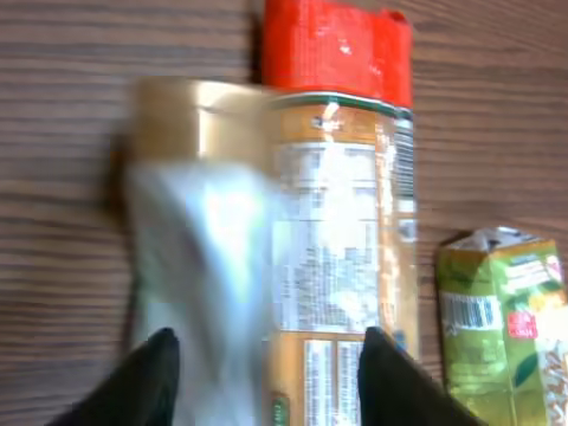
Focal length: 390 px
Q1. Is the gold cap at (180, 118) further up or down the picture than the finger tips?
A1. In the picture, the gold cap at (180, 118) appears further up.

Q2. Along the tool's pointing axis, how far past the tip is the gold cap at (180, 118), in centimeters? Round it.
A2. 7 centimeters.

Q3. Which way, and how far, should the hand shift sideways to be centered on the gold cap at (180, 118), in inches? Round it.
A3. Left 1 inch.

